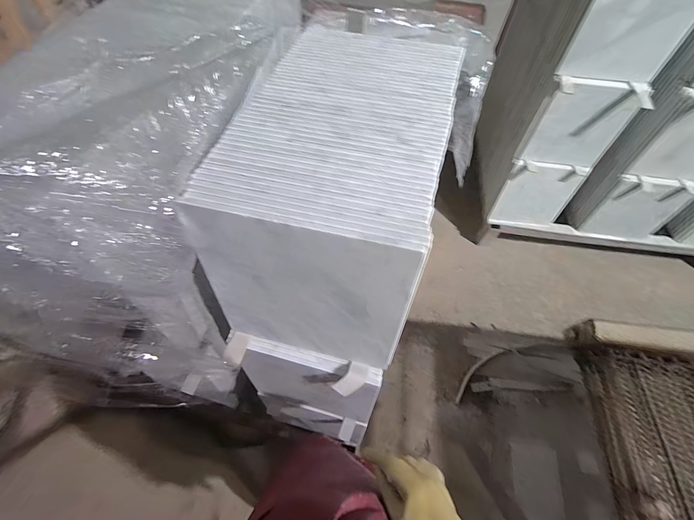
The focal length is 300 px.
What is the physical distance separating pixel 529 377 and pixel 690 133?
106.6 cm

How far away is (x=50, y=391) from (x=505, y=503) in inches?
69.64

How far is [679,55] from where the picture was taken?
1034 millimetres

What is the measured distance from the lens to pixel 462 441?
1.139 meters

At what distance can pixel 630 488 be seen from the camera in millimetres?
525

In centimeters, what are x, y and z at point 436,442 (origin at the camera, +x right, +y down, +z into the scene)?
(34.1, 69.2, 112.8)

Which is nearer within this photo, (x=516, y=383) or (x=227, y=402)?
(x=227, y=402)

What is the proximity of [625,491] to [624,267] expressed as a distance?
139.9 centimetres

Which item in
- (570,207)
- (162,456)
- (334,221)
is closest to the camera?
(334,221)

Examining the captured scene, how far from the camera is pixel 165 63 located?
47.0 centimetres

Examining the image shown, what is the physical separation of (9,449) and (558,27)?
2495mm

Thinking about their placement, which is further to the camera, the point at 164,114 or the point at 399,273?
the point at 164,114

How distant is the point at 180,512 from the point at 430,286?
1.295 meters

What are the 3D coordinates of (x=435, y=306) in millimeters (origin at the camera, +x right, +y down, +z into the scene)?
(418, 222, 1404)

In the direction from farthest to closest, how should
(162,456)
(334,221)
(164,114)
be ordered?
1. (162,456)
2. (164,114)
3. (334,221)

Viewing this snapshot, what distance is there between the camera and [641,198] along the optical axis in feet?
4.065

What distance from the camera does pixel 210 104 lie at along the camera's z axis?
0.506m

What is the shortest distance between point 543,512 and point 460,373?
1.783ft

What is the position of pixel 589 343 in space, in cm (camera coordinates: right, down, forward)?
(51.7, 17.8, 63.3)

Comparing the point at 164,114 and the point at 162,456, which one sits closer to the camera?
the point at 164,114

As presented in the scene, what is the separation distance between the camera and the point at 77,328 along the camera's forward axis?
1.530ft

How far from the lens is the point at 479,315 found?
1.401m

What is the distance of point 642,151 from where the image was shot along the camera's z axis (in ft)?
3.759
